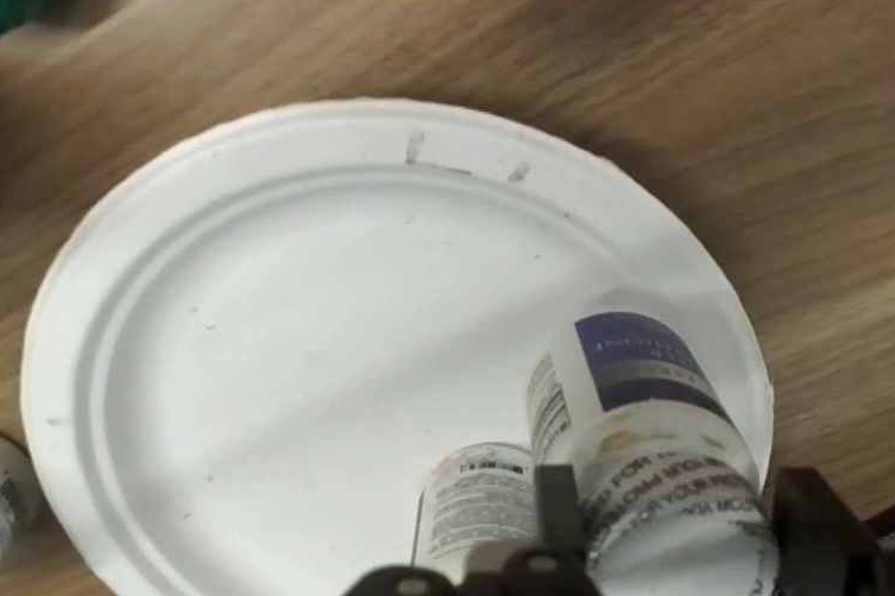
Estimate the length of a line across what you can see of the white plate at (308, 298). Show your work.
Actual span ≈ 20.3 cm
Edges: (41, 478), (684, 225)
Span in pixels = √((684 - 41)² + (478 - 225)²) = 691 px
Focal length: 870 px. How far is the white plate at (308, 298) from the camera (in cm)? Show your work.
Depth = focal length · actual span / span in pixels = 870 · 20.3 / 691 = 25.6 cm
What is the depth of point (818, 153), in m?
0.23
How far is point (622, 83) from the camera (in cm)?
22.3
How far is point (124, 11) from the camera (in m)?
0.21
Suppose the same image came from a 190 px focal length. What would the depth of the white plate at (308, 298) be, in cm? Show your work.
Depth = focal length · actual span / span in pixels = 190 · 20.3 / 691 = 5.6 cm
